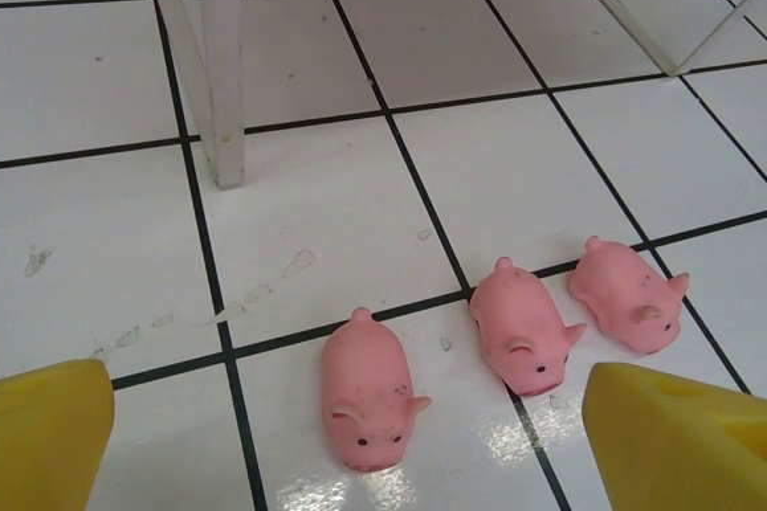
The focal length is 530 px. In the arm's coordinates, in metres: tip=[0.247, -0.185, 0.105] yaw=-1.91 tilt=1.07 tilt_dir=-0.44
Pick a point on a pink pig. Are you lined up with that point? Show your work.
Pink pig: pixel (371, 405)
Spot straight below the gripper: (290, 462)
Offset right in the picture ≈ 0.022 m
Offset up in the picture ≈ 0.014 m
Picture right, in the arm's axes = (cos(yaw), sin(yaw)) = (cos(-1.91), sin(-1.91)) = (-0.333, -0.943)
Picture up, in the arm's axes = (-sin(yaw), cos(yaw)) = (0.943, -0.333)
Move = offset right × picture right + offset up × picture up = 0.022 × (-0.333, -0.943) + 0.014 × (0.943, -0.333) = (0.006, -0.025) m
New position = tip + move = (0.247, -0.185) + (0.006, -0.025) = (0.253, -0.210) m
Length of the move = √(0.006² + (-0.025)²) = 0.026 m
Lined up (within 0.02 m)? 0.026 ≥ 0.02, so no
